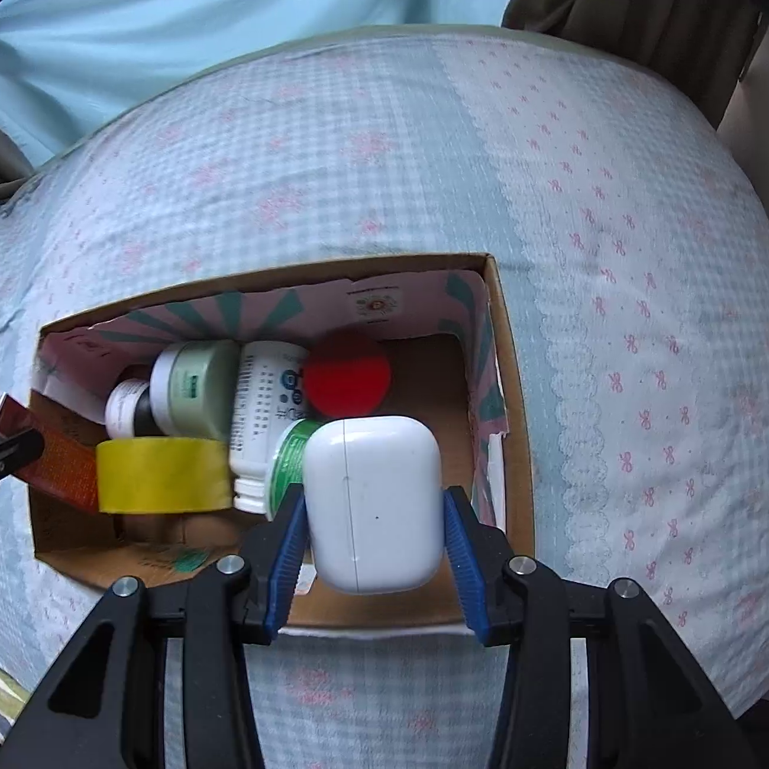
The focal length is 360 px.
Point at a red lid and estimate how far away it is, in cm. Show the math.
Location: (348, 378)
Endpoints: (302, 381), (391, 368)
Apparent size = √((391 - 302)² + (381 - 368)²) = 90 px
Real size ≈ 5.7 cm
Distance = focal length × real size / apparent size = 360 × 5.7 / 90 = 22.8 cm
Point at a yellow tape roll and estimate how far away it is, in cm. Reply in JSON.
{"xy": [162, 473], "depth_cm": 19.2}
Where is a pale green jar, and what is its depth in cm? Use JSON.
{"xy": [193, 385], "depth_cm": 20.7}
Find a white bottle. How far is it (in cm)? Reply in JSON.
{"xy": [267, 407], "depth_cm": 21.9}
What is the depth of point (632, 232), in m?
0.260
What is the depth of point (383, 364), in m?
0.227
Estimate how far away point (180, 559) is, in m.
0.220
